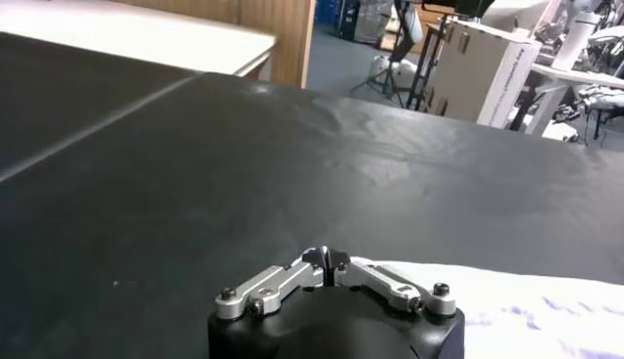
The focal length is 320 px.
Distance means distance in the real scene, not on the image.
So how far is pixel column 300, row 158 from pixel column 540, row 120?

1459 millimetres

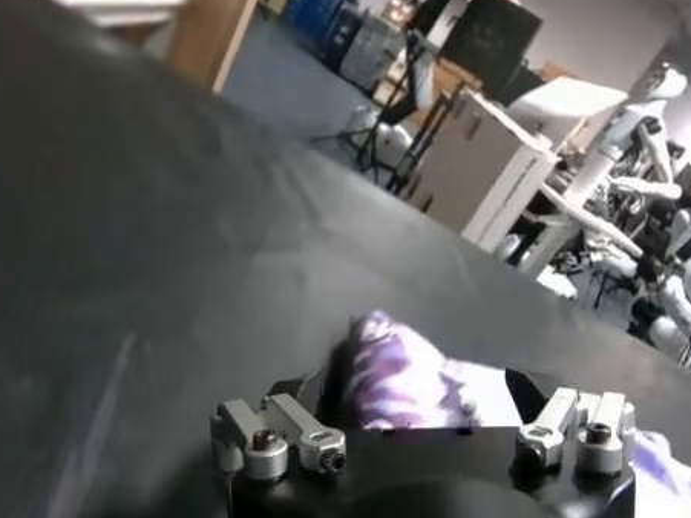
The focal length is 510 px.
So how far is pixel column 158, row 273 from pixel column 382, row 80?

5995 millimetres

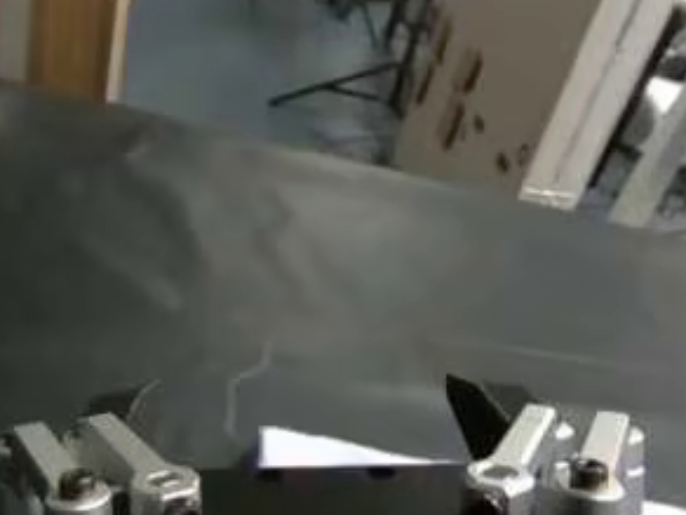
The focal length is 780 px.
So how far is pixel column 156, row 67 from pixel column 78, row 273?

2231 millimetres

